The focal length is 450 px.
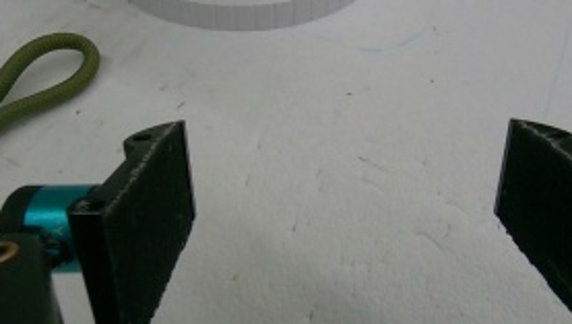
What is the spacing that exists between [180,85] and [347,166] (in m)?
0.09

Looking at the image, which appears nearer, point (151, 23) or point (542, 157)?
point (542, 157)

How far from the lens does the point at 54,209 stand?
0.272ft

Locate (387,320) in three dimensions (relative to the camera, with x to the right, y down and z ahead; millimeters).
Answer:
(33, 52, 142)

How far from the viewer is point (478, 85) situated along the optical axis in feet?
0.70

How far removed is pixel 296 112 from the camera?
201 mm

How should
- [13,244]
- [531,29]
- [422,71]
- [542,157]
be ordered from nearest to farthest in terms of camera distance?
[13,244] < [542,157] < [422,71] < [531,29]

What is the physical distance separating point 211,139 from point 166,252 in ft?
0.33

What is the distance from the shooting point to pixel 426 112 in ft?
0.66

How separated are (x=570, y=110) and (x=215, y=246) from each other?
0.564 ft

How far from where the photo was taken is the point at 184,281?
0.498ft

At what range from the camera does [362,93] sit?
0.21 m

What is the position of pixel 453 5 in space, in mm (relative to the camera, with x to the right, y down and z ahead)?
(96, -90, 255)

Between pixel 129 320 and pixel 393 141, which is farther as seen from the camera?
pixel 393 141

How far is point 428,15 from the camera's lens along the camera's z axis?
24.8cm

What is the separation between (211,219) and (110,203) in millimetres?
92

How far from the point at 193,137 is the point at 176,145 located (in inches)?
3.48

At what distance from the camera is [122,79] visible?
0.21 metres

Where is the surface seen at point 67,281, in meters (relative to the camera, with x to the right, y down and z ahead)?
(-0.073, 0.040, 0.153)

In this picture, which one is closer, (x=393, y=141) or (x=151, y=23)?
(x=393, y=141)

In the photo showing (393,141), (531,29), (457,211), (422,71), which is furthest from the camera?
(531,29)

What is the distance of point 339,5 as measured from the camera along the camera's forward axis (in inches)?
9.78

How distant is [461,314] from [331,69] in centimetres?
12.7
